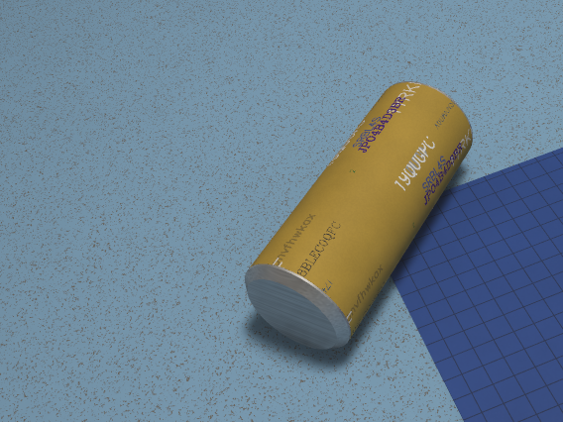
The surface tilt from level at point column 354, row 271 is 55°.
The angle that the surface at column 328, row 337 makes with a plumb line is 0°.
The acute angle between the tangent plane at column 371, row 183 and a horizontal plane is 21°.
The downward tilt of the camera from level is 46°.
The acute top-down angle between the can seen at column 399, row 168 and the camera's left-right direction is 57°.
